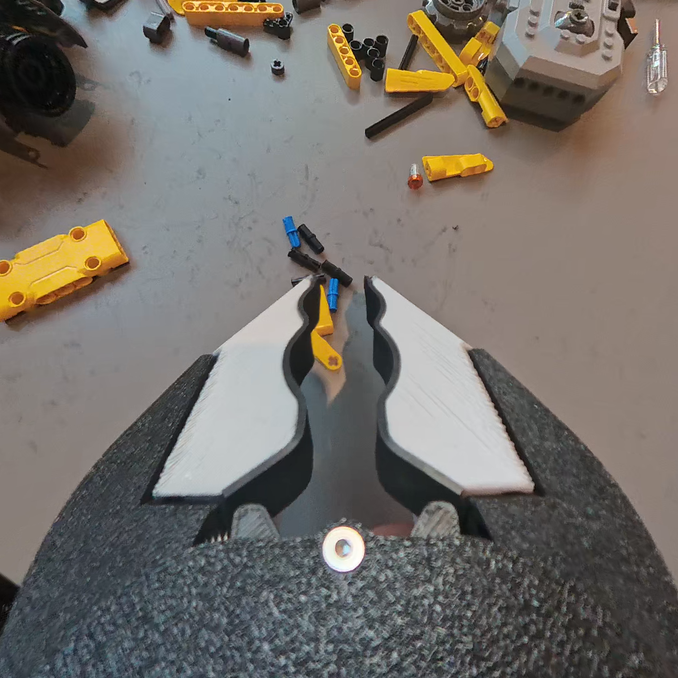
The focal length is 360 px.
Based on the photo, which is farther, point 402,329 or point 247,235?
point 247,235

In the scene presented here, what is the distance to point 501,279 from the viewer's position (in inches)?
7.05

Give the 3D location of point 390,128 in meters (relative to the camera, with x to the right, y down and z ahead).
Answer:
(0.028, -0.119, 0.194)

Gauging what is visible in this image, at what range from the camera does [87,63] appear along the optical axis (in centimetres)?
18.9

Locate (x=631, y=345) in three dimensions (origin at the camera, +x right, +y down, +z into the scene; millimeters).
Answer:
(144, 2, 176)

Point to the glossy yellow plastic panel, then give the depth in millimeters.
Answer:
[51,269], 158 millimeters

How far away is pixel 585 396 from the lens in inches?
6.67

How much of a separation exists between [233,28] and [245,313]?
6.81 inches

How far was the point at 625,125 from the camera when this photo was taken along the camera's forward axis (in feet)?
0.670

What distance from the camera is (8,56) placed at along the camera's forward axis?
5.46 inches

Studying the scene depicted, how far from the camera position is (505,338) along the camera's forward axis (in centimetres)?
17.3

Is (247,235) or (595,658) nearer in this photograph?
(595,658)

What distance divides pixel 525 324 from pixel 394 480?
5.22 inches

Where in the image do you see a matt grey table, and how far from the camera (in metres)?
(568, 306), 0.178 metres

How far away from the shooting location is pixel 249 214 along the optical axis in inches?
7.00

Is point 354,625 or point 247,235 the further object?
point 247,235

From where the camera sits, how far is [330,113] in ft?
0.634

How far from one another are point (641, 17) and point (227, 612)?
37.5cm

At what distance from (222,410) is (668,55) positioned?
0.340 m
